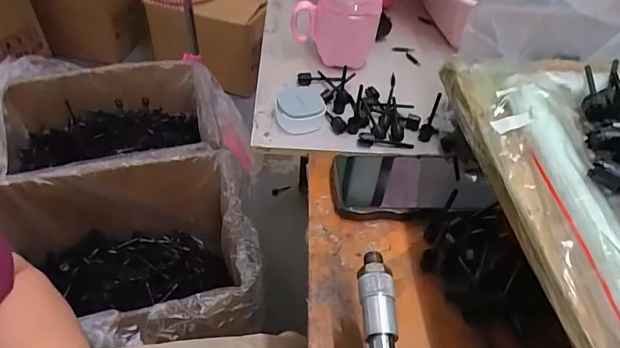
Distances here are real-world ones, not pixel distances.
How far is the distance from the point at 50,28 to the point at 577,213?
6.384 ft

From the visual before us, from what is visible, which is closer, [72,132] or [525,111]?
[525,111]

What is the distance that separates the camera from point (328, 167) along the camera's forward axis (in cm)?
45.8

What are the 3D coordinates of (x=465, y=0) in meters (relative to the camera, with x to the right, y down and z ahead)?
(0.221, -0.247, 0.620)

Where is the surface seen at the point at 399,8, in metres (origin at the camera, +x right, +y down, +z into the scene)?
(0.135, -0.250, 0.660)

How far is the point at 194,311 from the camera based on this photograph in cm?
61.4

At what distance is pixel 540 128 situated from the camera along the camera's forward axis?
28.5 cm

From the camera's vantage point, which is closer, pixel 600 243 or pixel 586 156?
pixel 600 243

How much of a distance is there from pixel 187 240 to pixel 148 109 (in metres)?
0.354

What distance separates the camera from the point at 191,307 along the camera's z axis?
0.618m

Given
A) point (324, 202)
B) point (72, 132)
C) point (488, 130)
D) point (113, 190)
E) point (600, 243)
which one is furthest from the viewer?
point (72, 132)

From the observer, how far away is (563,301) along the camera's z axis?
0.705 feet

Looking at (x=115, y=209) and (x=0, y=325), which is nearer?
(x=0, y=325)

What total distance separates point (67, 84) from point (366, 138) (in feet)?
2.757

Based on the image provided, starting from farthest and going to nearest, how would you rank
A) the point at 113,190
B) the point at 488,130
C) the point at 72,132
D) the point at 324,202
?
the point at 72,132, the point at 113,190, the point at 324,202, the point at 488,130

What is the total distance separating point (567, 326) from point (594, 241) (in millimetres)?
46

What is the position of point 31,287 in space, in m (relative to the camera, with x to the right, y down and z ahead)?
(-0.201, 0.082, 0.314)

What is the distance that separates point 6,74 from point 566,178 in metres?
1.029

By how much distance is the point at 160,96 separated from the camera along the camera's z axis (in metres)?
1.052

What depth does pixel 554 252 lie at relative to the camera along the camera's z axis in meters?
0.232

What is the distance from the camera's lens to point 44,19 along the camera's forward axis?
1.673 meters

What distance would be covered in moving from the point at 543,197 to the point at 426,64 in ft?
1.464

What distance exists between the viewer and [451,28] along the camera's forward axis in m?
0.668
